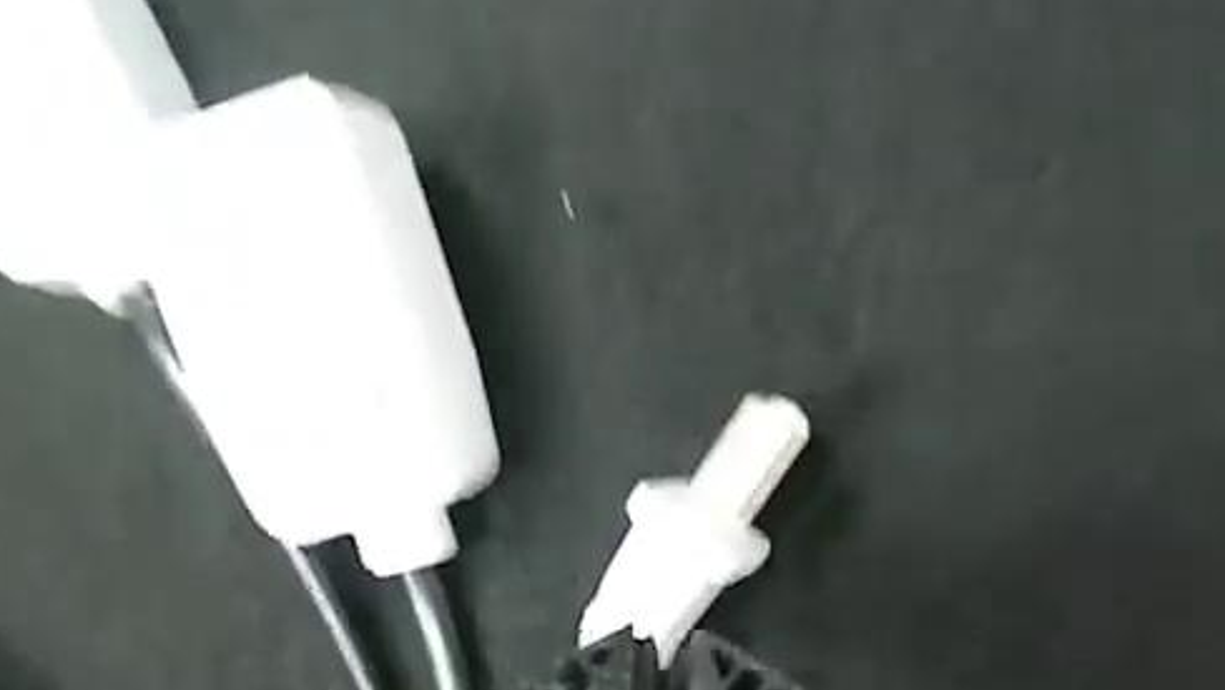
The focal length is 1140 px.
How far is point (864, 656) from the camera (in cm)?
14.6
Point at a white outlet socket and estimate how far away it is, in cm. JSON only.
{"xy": [325, 322], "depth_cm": 13.6}
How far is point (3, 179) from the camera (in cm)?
14.8
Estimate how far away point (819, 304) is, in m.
0.144
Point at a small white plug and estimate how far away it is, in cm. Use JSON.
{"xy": [696, 528], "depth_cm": 13.2}
